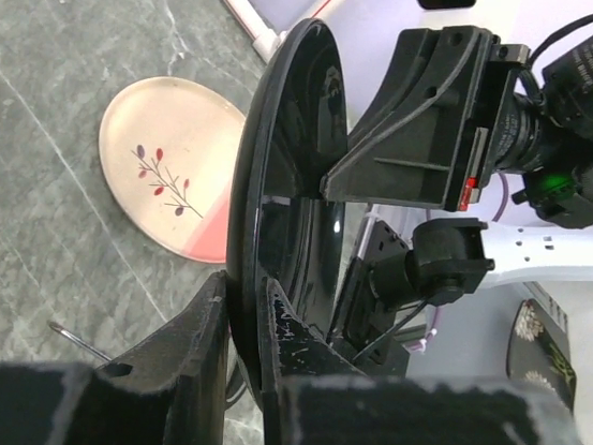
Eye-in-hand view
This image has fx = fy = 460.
the depth at the point at (117, 128)?
17.0 in.
The point at (90, 69) is how far from the point at (243, 38)?
9.7 in.
What depth would a depth sensor at the camera report for the point at (65, 310)?
13.7 in.
Camera-to-point at (17, 151) range?
14.5 in.
From this vantage point, how far off is the point at (243, 38)?
24.7 in.
Camera distance of the point at (401, 326)?
22.2 in.
